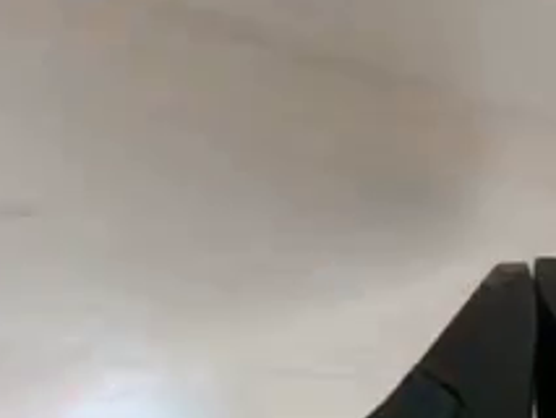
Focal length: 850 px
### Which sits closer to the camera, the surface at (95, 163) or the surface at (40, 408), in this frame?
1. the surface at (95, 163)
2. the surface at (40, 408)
1

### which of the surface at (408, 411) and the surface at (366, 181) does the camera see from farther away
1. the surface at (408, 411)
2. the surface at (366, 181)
2

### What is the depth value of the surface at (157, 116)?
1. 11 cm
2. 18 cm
1

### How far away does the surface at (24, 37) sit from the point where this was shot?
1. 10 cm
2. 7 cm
1

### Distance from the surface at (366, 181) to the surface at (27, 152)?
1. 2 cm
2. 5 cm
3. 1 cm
2

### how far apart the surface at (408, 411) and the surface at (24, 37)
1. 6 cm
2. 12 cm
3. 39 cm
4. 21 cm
1

